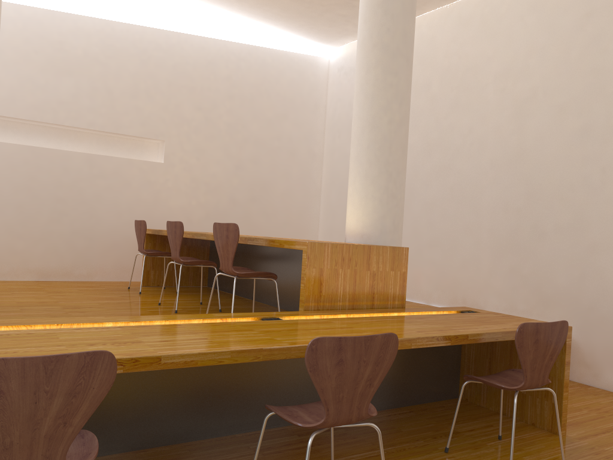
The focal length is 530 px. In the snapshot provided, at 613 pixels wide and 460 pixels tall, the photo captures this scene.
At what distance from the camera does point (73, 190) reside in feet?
18.6

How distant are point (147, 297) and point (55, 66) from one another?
8.95 ft

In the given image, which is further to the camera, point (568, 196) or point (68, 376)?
point (568, 196)

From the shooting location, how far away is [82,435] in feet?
5.06

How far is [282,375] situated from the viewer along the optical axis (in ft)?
9.19

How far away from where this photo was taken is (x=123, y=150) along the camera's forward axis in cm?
614

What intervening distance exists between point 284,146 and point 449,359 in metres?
4.25

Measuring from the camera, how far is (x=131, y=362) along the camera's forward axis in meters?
1.66

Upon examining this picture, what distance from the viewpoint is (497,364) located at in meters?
3.30

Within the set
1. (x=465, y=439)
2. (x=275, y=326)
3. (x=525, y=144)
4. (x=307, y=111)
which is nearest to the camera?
(x=275, y=326)

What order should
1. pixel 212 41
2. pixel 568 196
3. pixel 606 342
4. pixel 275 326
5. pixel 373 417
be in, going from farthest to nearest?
1. pixel 212 41
2. pixel 568 196
3. pixel 606 342
4. pixel 373 417
5. pixel 275 326

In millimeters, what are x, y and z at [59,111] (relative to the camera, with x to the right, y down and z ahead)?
(-2589, -1239, 5565)

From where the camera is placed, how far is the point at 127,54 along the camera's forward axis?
5924 millimetres

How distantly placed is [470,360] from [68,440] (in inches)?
108

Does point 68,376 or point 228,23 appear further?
point 228,23

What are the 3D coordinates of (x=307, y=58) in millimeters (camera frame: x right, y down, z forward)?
(12, -2319, 7202)

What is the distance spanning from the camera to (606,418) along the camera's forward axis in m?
3.30

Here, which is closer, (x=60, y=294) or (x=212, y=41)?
(x=60, y=294)

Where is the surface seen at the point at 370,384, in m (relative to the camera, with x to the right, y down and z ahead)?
(0.22, 0.53, 1.83)

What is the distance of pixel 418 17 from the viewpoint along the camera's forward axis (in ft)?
19.5

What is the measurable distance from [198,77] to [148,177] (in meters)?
1.37

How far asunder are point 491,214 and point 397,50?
6.39 ft

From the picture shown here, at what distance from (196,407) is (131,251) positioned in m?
3.80
